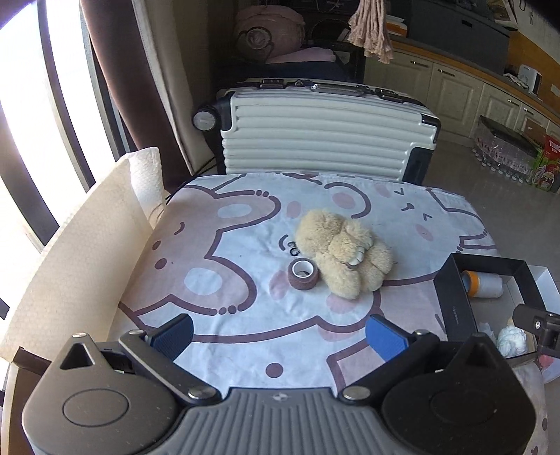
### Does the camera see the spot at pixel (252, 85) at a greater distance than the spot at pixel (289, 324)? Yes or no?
Yes.

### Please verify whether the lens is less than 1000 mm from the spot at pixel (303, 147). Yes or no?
Yes.

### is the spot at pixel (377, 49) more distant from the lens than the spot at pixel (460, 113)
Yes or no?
No.

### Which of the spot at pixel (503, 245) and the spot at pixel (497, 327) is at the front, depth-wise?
The spot at pixel (497, 327).

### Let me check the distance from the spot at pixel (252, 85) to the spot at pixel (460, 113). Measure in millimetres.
1262 mm.

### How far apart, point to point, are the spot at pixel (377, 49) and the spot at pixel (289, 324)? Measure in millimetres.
449 mm.

